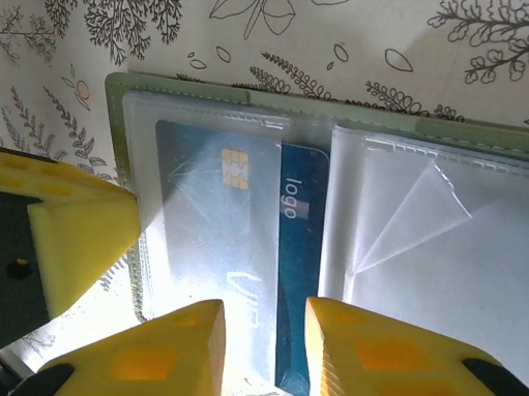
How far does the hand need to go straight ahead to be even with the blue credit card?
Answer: 20 mm
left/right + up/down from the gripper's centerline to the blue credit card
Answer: right by 10 mm, then up by 2 mm
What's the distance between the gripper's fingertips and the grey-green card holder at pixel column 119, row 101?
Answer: 92 mm
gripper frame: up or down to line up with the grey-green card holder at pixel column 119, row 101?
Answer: up
